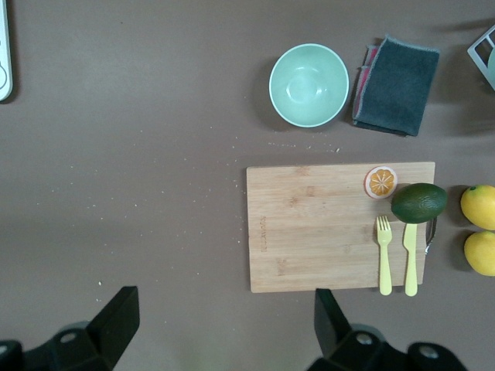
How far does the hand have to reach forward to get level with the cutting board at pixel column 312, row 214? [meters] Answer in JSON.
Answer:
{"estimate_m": 0.362}
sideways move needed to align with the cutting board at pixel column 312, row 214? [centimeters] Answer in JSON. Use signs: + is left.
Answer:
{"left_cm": -12.5}
